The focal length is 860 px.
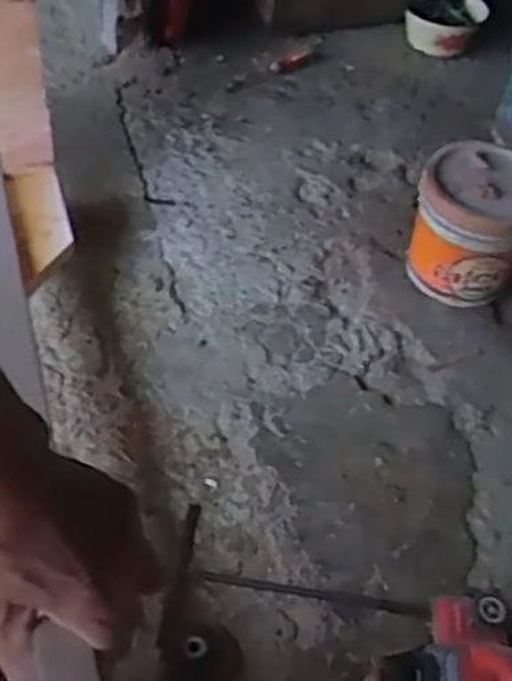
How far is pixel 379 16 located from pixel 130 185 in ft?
2.83

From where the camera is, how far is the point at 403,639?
104.7cm

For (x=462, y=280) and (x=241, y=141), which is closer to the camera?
(x=462, y=280)

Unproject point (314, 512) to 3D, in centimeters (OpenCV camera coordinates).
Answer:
(7.9, 23.4, 116.3)

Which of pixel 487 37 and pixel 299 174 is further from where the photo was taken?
pixel 487 37

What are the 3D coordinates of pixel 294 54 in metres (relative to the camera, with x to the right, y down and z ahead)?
(0.081, -0.610, 1.845)

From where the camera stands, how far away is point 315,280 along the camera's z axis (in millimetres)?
1452

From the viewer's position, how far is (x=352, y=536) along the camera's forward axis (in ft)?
3.75

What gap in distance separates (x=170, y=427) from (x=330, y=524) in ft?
0.87

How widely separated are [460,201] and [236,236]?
0.39m

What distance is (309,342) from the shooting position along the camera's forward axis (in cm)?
137.0

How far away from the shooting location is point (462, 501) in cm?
118.7

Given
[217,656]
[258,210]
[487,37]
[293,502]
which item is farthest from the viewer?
[487,37]

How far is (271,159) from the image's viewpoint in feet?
5.45

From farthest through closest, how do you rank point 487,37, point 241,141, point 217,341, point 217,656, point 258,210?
1. point 487,37
2. point 241,141
3. point 258,210
4. point 217,341
5. point 217,656

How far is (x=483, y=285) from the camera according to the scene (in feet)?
4.61

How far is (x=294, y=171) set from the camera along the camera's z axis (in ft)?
5.34

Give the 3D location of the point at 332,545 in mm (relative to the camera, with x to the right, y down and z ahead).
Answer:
(101, 275, 1140)

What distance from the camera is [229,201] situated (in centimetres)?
156.2

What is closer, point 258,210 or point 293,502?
point 293,502

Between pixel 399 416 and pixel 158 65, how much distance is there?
96.6 centimetres

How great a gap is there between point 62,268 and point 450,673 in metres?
0.87

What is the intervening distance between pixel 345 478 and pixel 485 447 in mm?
221
